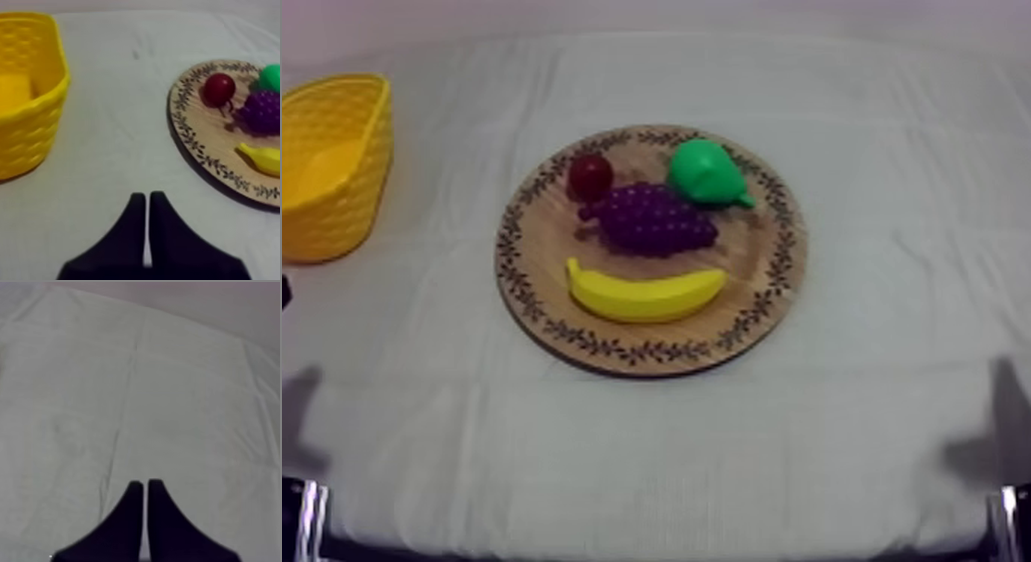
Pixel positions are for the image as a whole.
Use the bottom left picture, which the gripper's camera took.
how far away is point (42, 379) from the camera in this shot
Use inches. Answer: 15.1 inches
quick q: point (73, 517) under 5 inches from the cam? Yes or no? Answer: no
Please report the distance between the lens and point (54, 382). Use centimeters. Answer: 38.5 centimeters
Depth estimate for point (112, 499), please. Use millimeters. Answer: 281 millimeters
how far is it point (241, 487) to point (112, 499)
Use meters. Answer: 0.155 meters
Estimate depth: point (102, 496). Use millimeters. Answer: 282 millimeters
